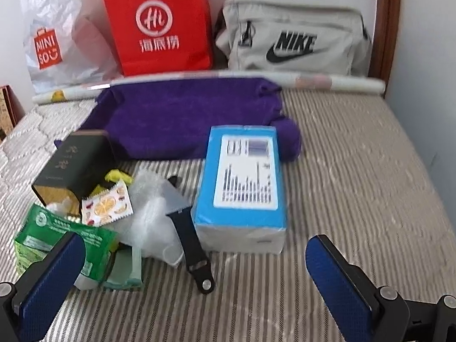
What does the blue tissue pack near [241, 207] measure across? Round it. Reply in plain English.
From the image, the width of the blue tissue pack near [241, 207] is estimated at 9cm.
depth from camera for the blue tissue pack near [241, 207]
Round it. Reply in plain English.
In this image, the depth of the blue tissue pack near [241, 207] is roughly 25cm.
